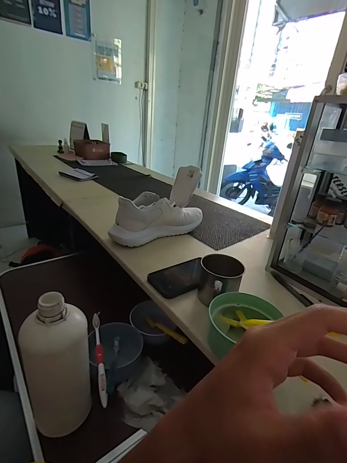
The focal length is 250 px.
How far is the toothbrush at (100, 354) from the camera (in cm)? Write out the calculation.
Edges: (95, 312), (104, 408)
True span parallel to the image plane ≈ 17.5 cm
Span in the image = √((104 - 95)² + (408 - 312)²) = 96 px
Depth = focal length × true span / span in the image = 250 × 17.5 / 96 = 45.6 cm
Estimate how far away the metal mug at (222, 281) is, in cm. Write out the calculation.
Edges: (208, 254), (208, 306)
True span parallel to the image plane ≈ 9.3 cm
Span in the image = 306 - 254 = 52 px
Depth = focal length × true span / span in the image = 250 × 9.3 / 52 = 44.7 cm
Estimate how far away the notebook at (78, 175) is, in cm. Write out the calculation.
Edges: (58, 172), (98, 176)
True span parallel to the image plane ≈ 19.4 cm
Span in the image = √((98 - 58)² + (176 - 172)²) = 40 px
Depth = focal length × true span / span in the image = 250 × 19.4 / 40 = 121.2 cm
